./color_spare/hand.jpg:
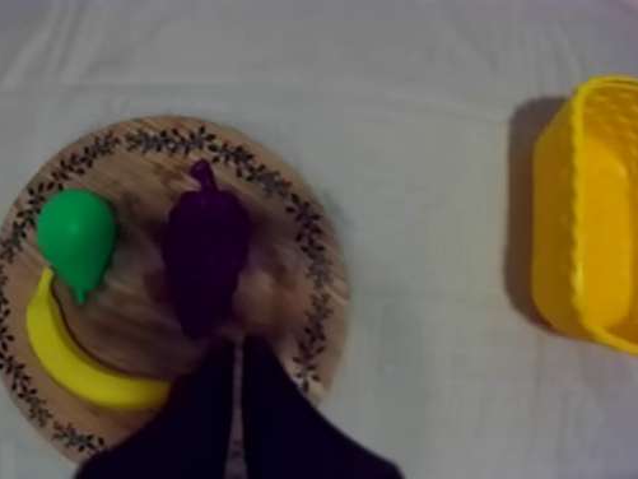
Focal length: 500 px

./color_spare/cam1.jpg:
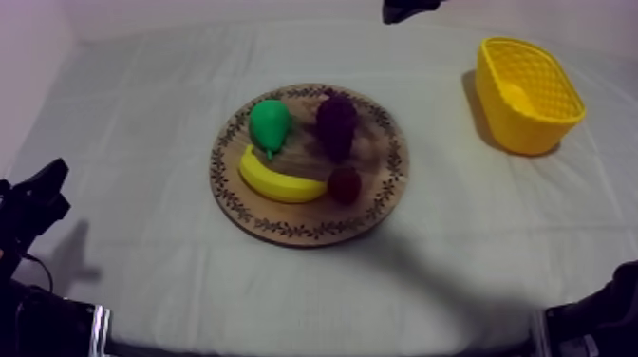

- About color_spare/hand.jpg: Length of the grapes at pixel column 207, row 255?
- 11.0 cm.
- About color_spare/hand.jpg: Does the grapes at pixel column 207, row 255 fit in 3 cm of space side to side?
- No.
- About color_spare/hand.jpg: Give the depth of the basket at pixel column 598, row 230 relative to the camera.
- 38.9 cm.
